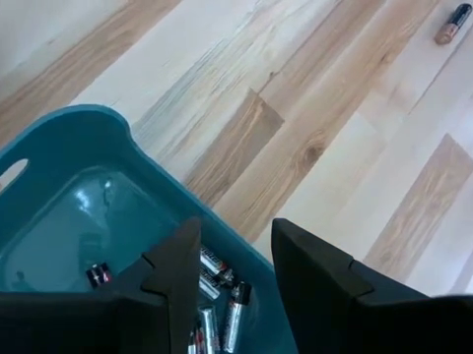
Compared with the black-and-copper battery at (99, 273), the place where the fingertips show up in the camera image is higher.
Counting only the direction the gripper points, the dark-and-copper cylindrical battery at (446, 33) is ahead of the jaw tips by 25.1 cm.
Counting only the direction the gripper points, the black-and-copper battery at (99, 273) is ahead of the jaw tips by 8.6 cm.
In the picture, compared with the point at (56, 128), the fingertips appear lower.
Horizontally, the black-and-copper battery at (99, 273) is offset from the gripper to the left.
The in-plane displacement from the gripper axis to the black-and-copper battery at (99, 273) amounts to 8.5 cm to the left and 7.9 cm down.
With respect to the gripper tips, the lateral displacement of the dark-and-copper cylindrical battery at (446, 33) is 22.7 cm to the right.
